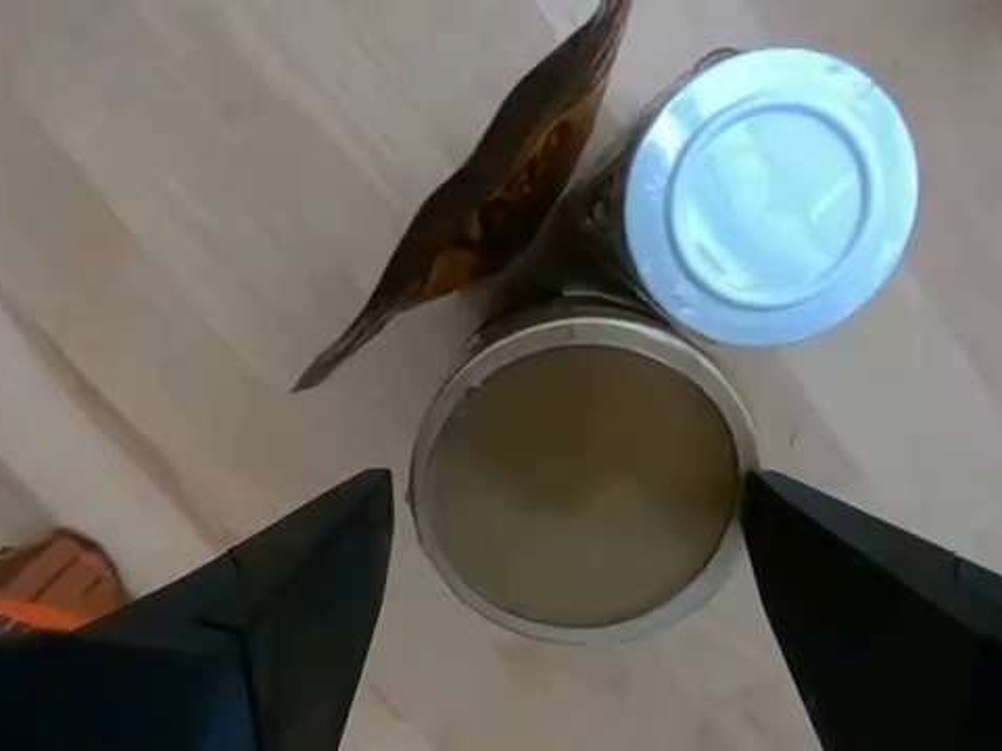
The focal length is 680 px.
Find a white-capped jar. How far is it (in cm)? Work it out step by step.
Pixel: (775, 192)
Edge pixels: (769, 49), (769, 345)
Apparent size = 345 - 49 = 296 px
Physical size ≈ 4.4 cm
Distance = focal length * physical size / apparent size = 680 * 4.4 / 296 = 10.1 cm
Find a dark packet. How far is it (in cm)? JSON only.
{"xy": [483, 199], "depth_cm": 9.5}
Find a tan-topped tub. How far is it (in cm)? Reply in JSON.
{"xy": [583, 487], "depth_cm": 11.1}
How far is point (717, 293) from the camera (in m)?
0.105
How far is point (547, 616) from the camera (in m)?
0.116
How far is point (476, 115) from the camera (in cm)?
20.0
